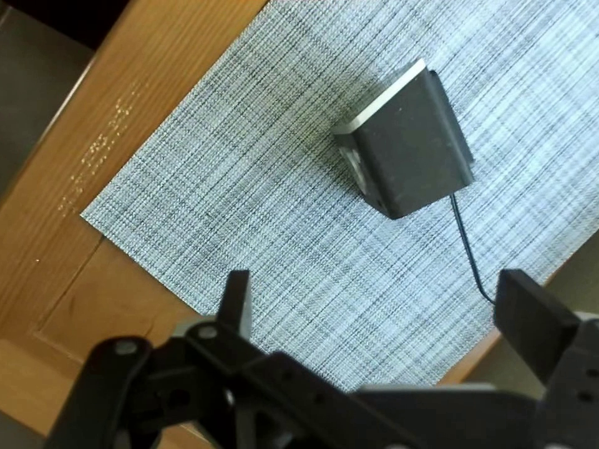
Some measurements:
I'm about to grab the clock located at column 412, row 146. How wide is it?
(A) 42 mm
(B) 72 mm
(B) 72 mm
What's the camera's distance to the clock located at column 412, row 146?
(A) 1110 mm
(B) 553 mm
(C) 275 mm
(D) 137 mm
(C) 275 mm
